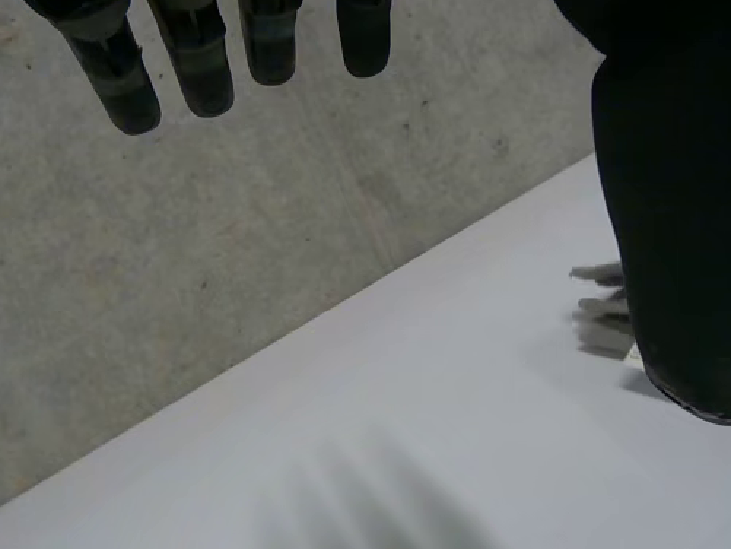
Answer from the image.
(1) Give me the range from the camera to point column 114, row 505. Measure in centimeters.
Solution: 46.5
(2) Please report the distance between the lens and point column 337, row 367. Measure in centimeters.
Solution: 51.3
(3) Does point column 501, row 45 appear deeper in the image than point column 229, row 540? Write 1 for yes and 0 for no.
Solution: 1
(4) Along the viewing direction, how far away is point column 286, row 159 in centimeters?
Solution: 67.3
(5) camera to point column 44, row 213 distance pls
Measure in centimeters.
Solution: 59.8
(6) distance from camera to point column 228, row 288 in centimeters?
Solution: 66.5
(7) Tell me how far it is between point column 228, row 288 and point column 501, row 45. Measure in centimeters.
Solution: 46.8
